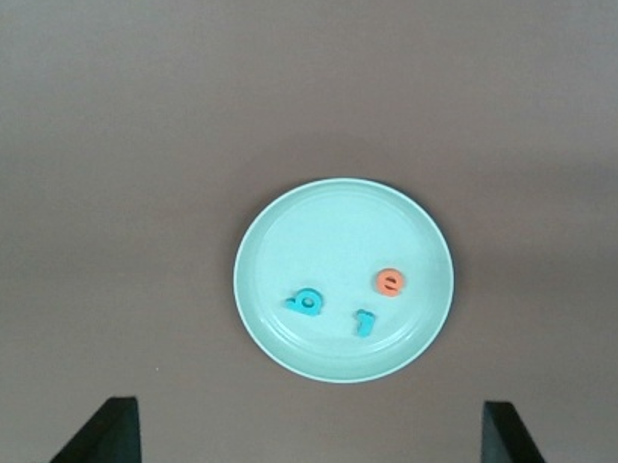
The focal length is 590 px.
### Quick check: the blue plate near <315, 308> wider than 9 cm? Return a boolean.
true

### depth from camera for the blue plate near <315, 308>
about 549 mm

